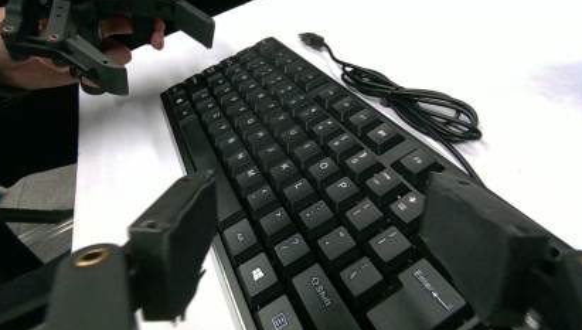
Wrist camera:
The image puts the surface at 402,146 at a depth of 0.174 metres.
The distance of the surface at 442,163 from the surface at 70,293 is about 0.159 metres.
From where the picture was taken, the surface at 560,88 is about 0.201 metres away.
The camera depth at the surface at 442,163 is 0.158 metres.
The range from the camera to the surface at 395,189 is 0.154 metres.
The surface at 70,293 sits 0.051 metres from the camera.
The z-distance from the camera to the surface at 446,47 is 0.263 metres.
